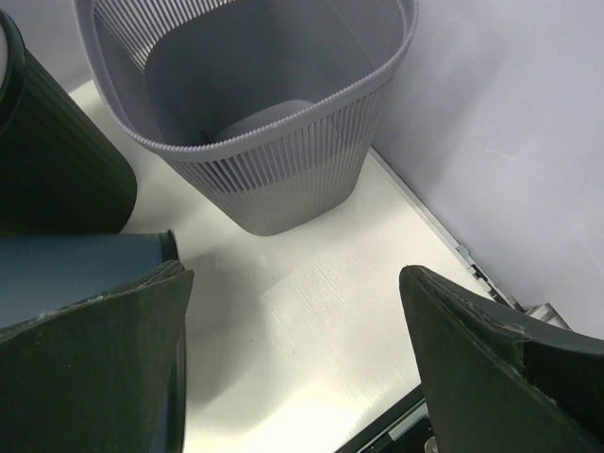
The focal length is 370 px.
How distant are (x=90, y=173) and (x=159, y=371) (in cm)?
39.9

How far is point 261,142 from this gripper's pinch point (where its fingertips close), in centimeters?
14.0

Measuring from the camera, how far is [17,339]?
0.063 meters

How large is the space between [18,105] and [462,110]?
0.450 m

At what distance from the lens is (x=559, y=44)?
302mm

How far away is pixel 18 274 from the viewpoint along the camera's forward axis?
0.281 metres

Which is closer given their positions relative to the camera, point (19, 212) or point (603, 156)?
point (603, 156)

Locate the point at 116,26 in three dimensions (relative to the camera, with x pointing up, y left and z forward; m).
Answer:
(0.190, 0.177, 0.353)

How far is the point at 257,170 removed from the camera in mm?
308

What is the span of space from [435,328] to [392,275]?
0.411 metres

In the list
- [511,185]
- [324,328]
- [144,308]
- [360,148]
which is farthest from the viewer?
[324,328]

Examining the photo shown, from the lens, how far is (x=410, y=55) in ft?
1.460

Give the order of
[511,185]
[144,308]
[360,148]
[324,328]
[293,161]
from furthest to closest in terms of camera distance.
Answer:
1. [324,328]
2. [511,185]
3. [360,148]
4. [293,161]
5. [144,308]

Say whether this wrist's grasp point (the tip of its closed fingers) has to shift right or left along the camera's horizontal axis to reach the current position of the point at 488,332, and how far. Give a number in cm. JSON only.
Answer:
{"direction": "right", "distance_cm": 4.4}

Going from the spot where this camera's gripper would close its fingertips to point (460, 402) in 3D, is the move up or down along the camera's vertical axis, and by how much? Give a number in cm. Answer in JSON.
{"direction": "down", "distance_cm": 2.8}

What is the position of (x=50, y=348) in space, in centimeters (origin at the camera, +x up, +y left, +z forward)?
(-2.3, 4.6, 6.8)

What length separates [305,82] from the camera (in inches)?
21.19

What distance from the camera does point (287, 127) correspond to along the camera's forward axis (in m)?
0.263

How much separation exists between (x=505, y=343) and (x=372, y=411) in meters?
0.443

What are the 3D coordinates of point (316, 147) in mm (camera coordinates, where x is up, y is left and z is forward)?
(65, -14, 316)

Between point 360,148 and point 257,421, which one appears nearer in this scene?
point 360,148

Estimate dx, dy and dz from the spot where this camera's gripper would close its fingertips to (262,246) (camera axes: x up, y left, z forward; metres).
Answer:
(-0.014, 0.050, 0.383)

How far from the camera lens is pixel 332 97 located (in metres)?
0.261

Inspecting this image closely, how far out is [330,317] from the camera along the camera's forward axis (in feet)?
1.632

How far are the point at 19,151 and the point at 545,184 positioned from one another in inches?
20.46

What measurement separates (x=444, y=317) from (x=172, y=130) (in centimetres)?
38.6

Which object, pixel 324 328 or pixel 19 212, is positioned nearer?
pixel 19 212
